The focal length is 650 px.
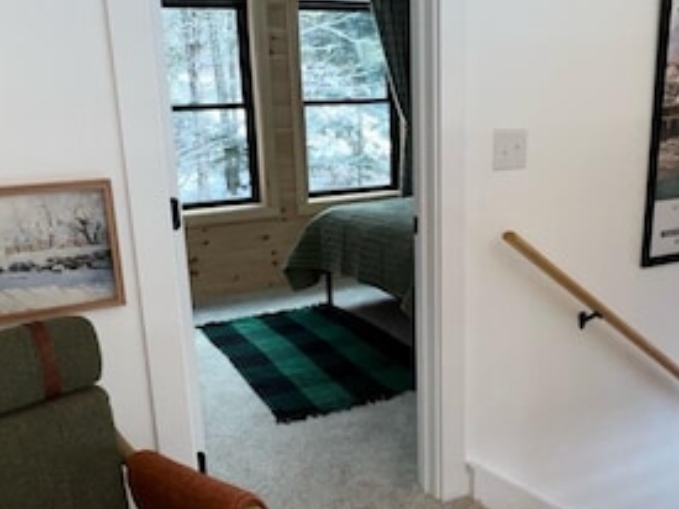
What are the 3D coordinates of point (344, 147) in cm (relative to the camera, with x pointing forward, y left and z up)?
(511, -3, 84)

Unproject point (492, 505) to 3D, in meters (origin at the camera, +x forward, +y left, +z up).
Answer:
(2.12, -0.50, -0.82)

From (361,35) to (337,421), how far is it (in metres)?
3.28

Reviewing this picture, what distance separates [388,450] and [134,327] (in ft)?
4.06

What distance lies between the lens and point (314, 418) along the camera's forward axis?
2782 millimetres

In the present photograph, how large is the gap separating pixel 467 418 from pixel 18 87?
1.56 meters

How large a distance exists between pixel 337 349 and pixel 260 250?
4.61 feet

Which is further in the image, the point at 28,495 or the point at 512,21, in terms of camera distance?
the point at 512,21

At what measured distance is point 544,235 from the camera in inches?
80.4

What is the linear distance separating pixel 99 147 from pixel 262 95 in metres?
3.21

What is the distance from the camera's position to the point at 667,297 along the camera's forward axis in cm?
233

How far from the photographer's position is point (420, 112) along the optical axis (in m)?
1.85

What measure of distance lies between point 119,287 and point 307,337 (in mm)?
2285

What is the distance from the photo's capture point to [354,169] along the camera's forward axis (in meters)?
5.17

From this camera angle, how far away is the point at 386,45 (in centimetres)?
479

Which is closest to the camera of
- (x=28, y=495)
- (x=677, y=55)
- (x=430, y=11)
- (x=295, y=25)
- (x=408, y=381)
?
(x=28, y=495)

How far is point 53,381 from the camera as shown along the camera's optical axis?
4.48ft

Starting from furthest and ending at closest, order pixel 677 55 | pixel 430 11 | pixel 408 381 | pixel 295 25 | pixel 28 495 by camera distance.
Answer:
1. pixel 295 25
2. pixel 408 381
3. pixel 677 55
4. pixel 430 11
5. pixel 28 495

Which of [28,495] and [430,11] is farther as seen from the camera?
[430,11]

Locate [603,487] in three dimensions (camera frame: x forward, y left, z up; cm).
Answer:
(237, -96, -86)

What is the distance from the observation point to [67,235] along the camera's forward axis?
150 centimetres

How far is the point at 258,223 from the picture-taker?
15.5ft

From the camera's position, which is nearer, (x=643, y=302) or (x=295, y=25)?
(x=643, y=302)
